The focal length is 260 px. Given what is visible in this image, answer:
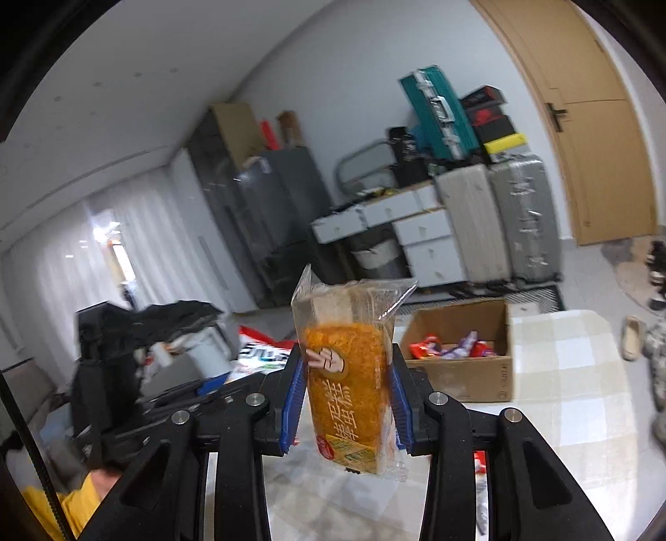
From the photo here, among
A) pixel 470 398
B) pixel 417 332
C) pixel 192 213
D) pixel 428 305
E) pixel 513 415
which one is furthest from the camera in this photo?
pixel 192 213

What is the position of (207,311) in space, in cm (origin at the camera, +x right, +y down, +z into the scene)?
(-112.0, 20.1, 188.4)

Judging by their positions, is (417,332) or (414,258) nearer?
(417,332)

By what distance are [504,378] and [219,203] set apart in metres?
3.325

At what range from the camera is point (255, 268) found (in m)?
3.018

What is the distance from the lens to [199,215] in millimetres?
3173

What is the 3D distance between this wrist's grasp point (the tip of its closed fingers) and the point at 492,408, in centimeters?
37.3

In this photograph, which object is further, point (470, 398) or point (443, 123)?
point (443, 123)

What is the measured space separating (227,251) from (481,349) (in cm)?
339.5

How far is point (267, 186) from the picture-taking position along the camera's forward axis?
2.218 m

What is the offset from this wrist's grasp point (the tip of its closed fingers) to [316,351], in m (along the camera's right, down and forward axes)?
(-0.013, -0.009, -0.022)

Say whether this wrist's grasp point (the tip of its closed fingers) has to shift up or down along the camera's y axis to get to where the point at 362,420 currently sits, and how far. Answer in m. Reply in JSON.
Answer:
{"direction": "down", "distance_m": 0.021}

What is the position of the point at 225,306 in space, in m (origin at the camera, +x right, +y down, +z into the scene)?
(-1.917, 0.322, 3.824)

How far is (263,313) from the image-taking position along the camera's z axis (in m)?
3.454

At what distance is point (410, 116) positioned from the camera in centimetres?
175.6

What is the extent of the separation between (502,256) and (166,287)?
13.342ft

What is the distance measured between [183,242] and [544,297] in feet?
14.240

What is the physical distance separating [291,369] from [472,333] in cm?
42.6

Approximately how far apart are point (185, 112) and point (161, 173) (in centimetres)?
136.0

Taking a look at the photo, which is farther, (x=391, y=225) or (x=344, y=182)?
(x=344, y=182)

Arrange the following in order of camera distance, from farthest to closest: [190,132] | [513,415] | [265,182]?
[190,132] → [265,182] → [513,415]

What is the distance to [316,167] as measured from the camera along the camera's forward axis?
2419mm

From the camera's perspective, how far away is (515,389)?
13.81 inches

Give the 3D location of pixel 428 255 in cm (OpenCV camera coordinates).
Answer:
(61.7, -22.6, 176.2)

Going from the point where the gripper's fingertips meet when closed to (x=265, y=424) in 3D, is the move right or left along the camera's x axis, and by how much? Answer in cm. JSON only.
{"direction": "left", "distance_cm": 2.6}

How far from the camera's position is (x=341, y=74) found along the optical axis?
1.803 metres

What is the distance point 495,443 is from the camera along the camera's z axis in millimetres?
60
